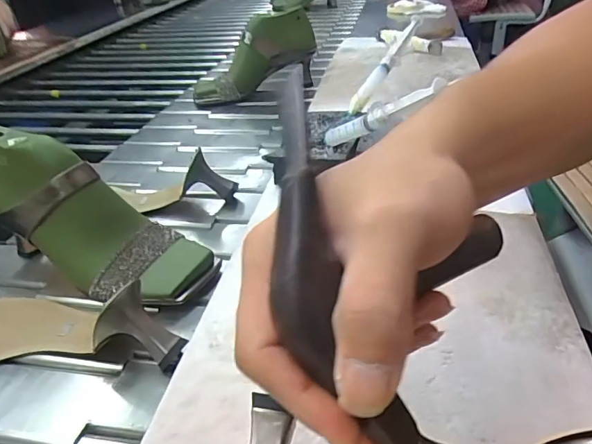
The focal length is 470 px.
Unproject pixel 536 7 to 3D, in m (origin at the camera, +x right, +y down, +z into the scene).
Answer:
(1.152, -1.027, 2.175)

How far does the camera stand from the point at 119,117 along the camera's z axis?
0.859 metres

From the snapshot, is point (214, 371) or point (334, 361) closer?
point (334, 361)

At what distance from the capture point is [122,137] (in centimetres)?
79.6

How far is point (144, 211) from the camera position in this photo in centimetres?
54.8

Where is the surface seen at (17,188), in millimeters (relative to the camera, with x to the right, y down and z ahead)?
(-243, -29, 423)

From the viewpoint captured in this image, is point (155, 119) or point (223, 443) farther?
point (155, 119)

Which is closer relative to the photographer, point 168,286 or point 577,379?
point 577,379

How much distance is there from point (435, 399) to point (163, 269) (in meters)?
0.256

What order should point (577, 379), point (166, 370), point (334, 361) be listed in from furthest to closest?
point (166, 370)
point (577, 379)
point (334, 361)

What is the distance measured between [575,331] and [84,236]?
388mm

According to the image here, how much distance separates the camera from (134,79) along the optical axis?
42.44 inches

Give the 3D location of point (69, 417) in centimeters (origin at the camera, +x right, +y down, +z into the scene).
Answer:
(-15.8, 13.7, 33.6)

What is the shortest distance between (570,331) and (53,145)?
1.399 ft

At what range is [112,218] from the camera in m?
0.427

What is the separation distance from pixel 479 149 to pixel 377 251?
0.100 m

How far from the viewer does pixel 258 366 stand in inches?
6.67

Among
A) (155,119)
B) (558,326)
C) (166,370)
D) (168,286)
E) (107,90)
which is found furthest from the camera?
(107,90)

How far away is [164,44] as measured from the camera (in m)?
1.432

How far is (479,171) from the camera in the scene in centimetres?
22.3

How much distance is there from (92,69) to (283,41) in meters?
0.566

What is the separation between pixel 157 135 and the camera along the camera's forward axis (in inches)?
30.31

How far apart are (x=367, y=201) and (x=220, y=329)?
18.9 centimetres
